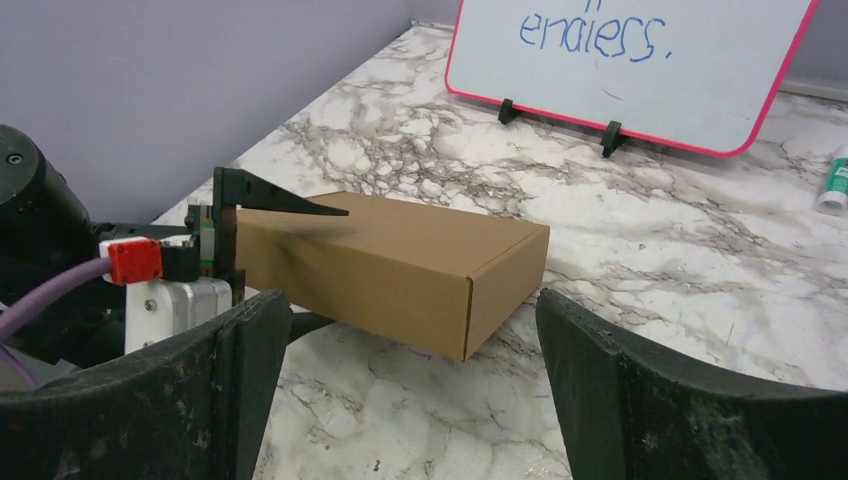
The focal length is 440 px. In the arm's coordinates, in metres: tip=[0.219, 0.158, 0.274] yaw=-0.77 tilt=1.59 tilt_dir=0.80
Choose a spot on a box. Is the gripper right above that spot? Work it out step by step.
Box: pixel (416, 272)
Where the gripper would land: (510, 479)
Gap right in the image ≈ -0.030 m
Gap up in the image ≈ 0.093 m
Image right, in the arm's axes = (cos(yaw), sin(yaw)) = (cos(-0.77), sin(-0.77)) = (0.718, -0.696)
Image up, in the arm's axes = (-sin(yaw), cos(yaw)) = (0.696, 0.718)
Move = gap right × image right + gap up × image up = -0.030 × (0.718, -0.696) + 0.093 × (0.696, 0.718) = (0.043, 0.088) m
Target = tip + move = (0.219, 0.158) + (0.043, 0.088) = (0.262, 0.246) m
Distance to move = √(0.043² + 0.088²) = 0.098 m
Lined up (within 0.02 m)? 0.098 ≥ 0.02, so no
